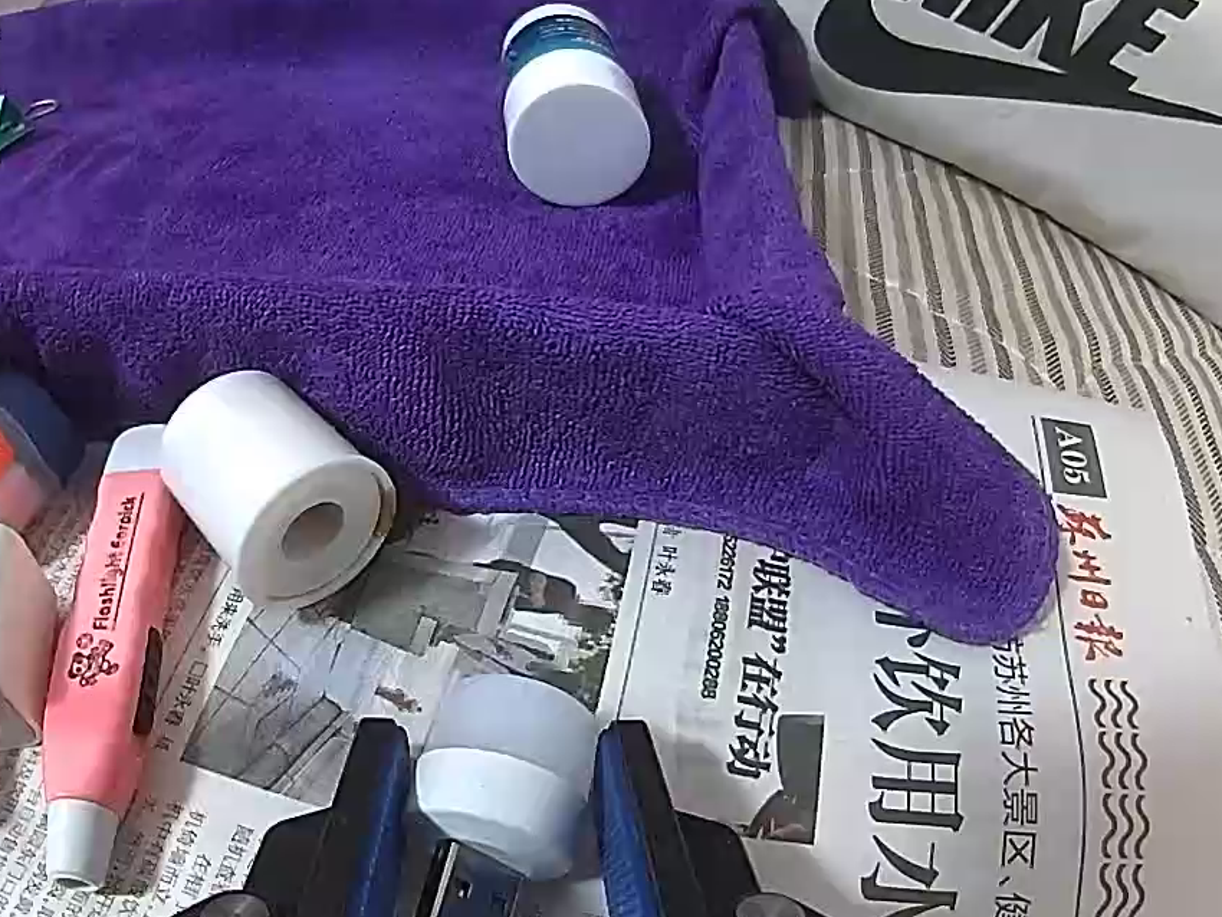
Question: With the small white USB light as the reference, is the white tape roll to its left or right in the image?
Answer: left

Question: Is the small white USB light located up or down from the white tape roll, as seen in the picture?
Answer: down

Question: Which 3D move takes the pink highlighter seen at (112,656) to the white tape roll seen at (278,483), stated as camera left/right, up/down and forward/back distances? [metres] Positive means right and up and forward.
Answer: [0.027, 0.026, 0.002]

